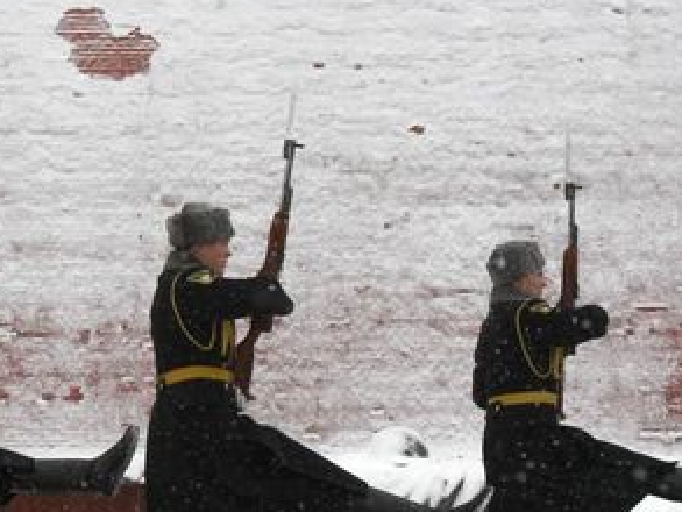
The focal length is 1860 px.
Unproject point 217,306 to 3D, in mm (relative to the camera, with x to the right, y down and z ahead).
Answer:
(-331, 134, 4989)

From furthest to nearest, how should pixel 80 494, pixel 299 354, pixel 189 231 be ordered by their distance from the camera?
pixel 299 354 → pixel 80 494 → pixel 189 231

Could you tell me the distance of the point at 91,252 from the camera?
1381 cm

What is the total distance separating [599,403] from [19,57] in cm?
509

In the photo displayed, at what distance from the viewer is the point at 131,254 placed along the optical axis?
13.8 metres

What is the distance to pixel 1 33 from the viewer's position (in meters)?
14.1

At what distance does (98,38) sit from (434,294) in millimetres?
3211

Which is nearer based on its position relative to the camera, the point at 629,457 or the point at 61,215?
the point at 629,457

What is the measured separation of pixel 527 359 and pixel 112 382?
27.5 ft

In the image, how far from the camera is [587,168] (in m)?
14.2

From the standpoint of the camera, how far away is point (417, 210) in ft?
46.1

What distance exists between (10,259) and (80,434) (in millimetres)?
1417

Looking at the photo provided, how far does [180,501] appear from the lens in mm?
4984

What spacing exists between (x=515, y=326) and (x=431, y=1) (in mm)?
9099

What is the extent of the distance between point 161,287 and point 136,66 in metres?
9.23

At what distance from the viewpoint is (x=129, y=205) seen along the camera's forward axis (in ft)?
45.6

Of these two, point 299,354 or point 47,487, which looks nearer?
point 47,487

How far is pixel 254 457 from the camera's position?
501 cm

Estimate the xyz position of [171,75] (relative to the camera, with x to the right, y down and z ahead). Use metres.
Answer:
(-1.29, -1.37, 14.14)

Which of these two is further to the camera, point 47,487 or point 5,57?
point 5,57

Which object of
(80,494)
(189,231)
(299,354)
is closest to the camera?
(189,231)

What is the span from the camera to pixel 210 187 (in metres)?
14.0

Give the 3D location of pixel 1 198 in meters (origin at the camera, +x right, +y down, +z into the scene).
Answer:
(-2.55, -0.43, 13.87)
